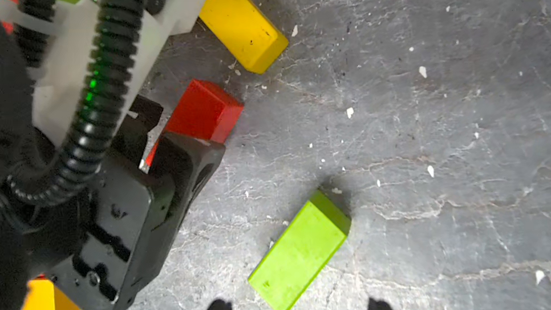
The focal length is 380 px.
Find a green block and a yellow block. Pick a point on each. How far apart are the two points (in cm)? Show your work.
Green block: at (314, 236), depth ≈ 21.9 cm
Yellow block: at (230, 15), depth ≈ 23.4 cm
Gap across the image ≈ 13.1 cm
Depth gap = 23.4 − 21.9 = 1.5 cm
Distance = √(gap across the image² + depth gap²) = √(13.1² + 1.5²) = 13.2 cm
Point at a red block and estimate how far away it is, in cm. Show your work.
Pixel: (207, 110)
Opposite edges: (179, 102), (231, 130)
Size in the image = √((231 − 179)² + (130 − 102)²) = 59 px
Real size ≈ 3.6 cm
Depth = focal length × real size ÷ size in the image = 380 × 3.6 ÷ 59 = 23.2 cm
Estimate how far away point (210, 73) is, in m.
0.268
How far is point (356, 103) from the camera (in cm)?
24.5
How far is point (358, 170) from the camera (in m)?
0.244
